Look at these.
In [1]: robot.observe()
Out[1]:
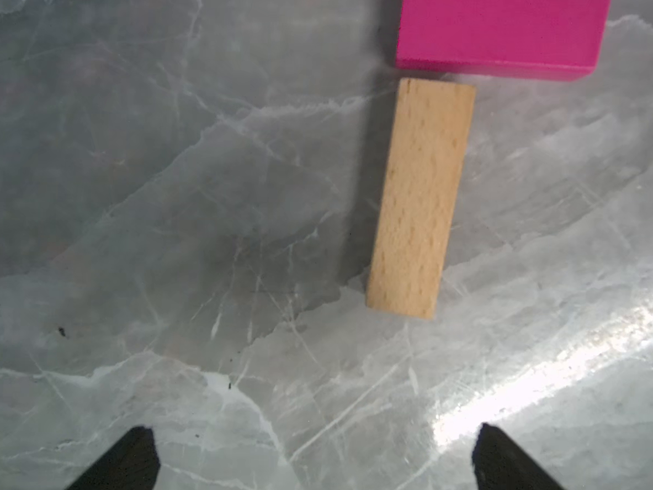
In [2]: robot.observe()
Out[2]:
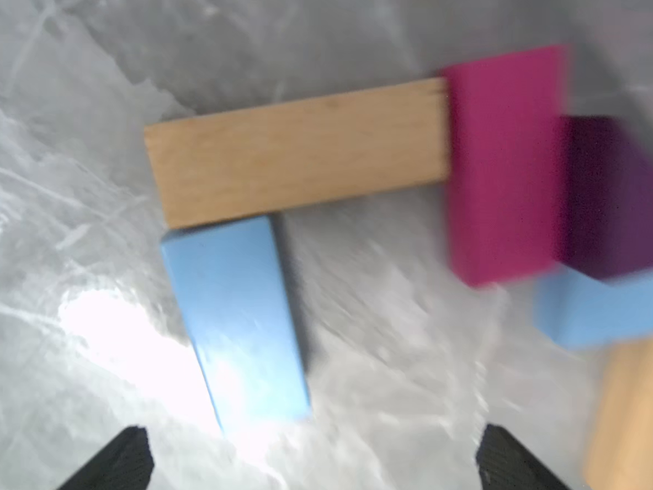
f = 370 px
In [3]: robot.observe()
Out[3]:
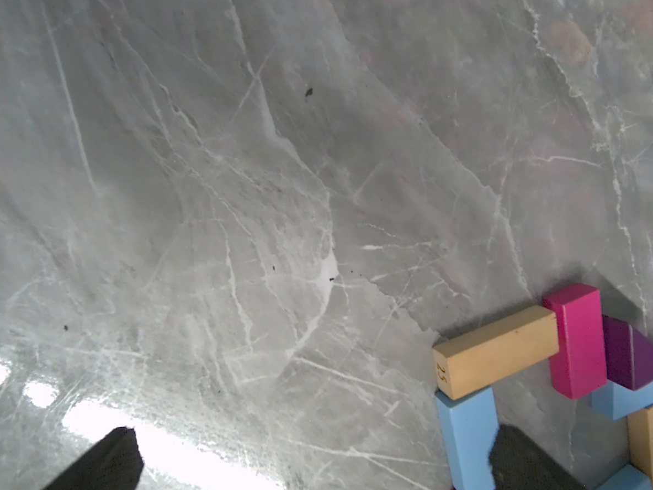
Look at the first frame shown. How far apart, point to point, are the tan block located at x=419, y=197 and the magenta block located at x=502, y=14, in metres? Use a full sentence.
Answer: Going straight from the tan block located at x=419, y=197 to the magenta block located at x=502, y=14 covers 0.058 metres.
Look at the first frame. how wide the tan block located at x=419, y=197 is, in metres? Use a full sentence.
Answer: Side to side, the width of the tan block located at x=419, y=197 is about 0.025 metres.
